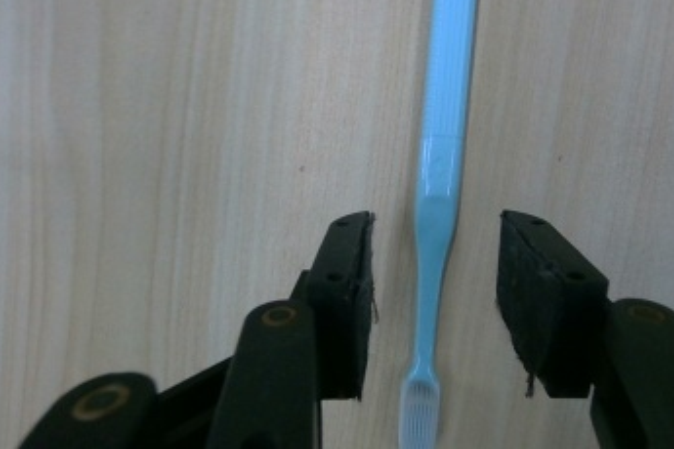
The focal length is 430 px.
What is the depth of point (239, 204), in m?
0.137
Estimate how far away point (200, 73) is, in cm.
13.3
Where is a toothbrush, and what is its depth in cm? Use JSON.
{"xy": [442, 176], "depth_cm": 13.2}
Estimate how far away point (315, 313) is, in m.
0.071
